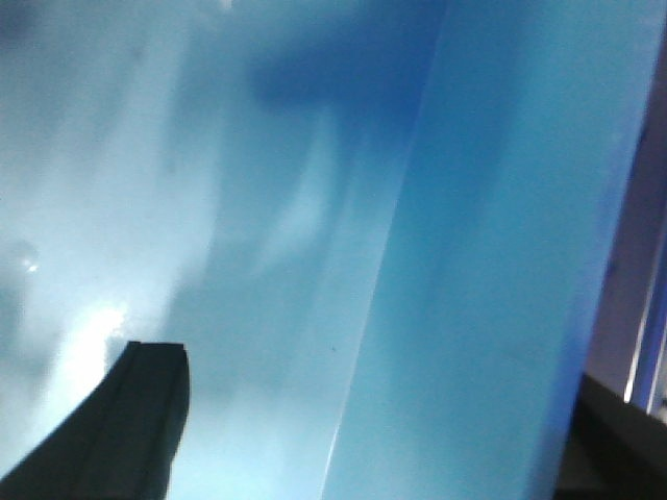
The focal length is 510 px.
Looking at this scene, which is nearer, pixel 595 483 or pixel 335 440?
pixel 595 483

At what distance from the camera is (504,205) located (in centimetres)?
9.7

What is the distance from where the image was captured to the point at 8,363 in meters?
0.144

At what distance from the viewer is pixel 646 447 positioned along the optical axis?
7.2 centimetres

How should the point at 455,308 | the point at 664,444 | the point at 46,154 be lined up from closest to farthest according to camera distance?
the point at 664,444
the point at 455,308
the point at 46,154

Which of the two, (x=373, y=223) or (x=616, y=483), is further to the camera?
(x=373, y=223)

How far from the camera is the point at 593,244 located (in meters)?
0.070

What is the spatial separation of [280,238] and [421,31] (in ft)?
0.255

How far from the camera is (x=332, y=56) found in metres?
0.156

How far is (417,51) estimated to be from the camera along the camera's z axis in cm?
16.2

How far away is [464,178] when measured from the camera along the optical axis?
12.0cm

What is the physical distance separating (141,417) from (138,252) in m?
0.078

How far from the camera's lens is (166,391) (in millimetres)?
88

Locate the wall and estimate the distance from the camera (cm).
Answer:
(468,313), 10.0 cm

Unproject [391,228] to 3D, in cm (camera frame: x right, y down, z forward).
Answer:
(1.8, -0.1, 16.2)

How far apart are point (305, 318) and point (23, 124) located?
96 mm

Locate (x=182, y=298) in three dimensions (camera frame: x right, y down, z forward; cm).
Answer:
(-4.5, 2.0, 15.3)
